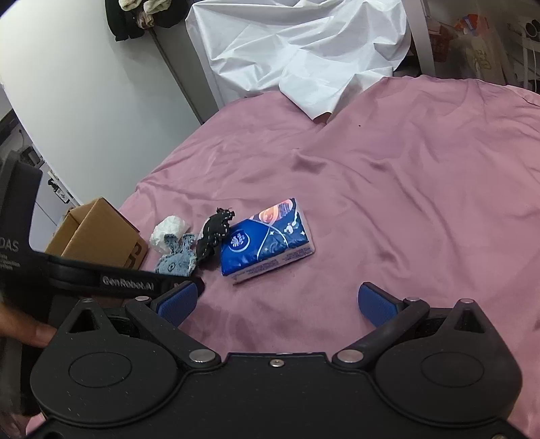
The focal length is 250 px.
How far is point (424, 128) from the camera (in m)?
0.232
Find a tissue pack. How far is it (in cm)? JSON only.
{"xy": [266, 239], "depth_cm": 18.9}
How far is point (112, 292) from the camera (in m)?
0.125
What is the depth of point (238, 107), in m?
0.543
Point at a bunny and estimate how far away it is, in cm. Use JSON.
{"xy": [177, 260], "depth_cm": 23.1}
